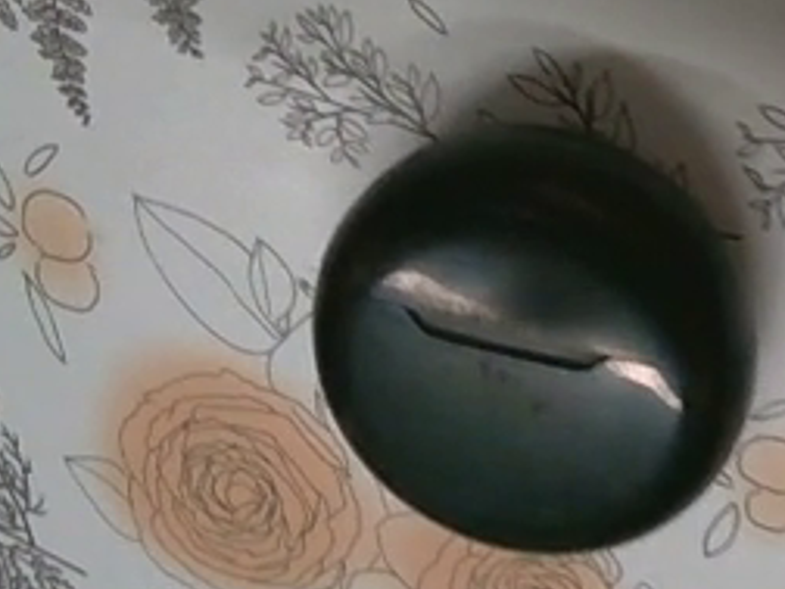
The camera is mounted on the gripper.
the black disc est. width (metres)	0.047
